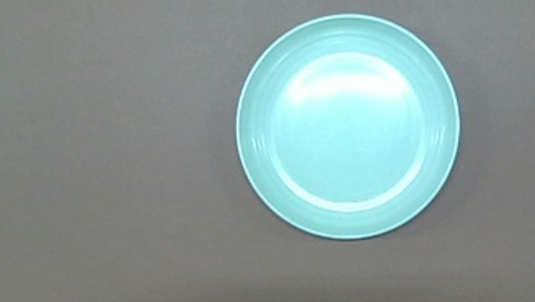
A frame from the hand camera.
The physical width of the blue plate at <349, 115> comes out to 19.5 centimetres.
